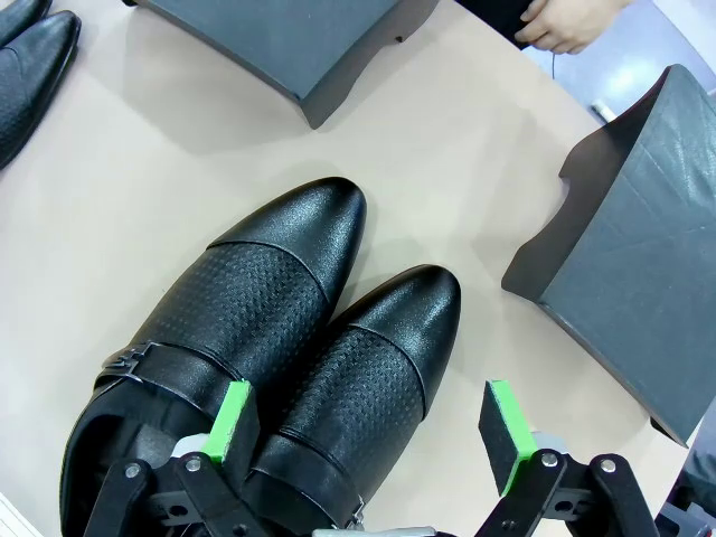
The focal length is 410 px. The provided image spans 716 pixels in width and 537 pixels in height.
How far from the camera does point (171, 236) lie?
0.251 meters

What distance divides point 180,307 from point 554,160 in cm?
30.6

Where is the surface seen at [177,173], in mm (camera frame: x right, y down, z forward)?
(-127, -72, 257)

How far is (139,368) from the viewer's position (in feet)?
0.553

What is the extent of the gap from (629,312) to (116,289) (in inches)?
13.41

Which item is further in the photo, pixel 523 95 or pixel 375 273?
pixel 523 95

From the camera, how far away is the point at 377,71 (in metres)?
0.293

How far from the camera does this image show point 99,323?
0.234 metres

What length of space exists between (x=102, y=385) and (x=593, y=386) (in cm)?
34.4

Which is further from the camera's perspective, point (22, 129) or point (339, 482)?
point (22, 129)

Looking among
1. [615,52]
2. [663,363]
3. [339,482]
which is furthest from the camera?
[615,52]

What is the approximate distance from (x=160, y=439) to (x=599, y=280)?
0.256 m

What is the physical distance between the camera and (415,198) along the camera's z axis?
28.2cm

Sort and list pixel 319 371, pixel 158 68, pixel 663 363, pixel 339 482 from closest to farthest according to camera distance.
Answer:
pixel 339 482
pixel 319 371
pixel 663 363
pixel 158 68

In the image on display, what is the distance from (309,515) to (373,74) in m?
0.298

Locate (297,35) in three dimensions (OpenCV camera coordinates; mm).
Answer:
(-38, -145, 212)

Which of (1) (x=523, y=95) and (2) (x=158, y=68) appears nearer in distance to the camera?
(2) (x=158, y=68)

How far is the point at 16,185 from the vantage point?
23.3cm

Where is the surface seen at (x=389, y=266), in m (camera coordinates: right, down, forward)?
(0.020, -0.007, 0.272)

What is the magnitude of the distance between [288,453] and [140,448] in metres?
0.068

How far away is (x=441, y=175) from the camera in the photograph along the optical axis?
288 millimetres

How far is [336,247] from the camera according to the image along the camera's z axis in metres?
0.227

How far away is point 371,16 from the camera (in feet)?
0.703
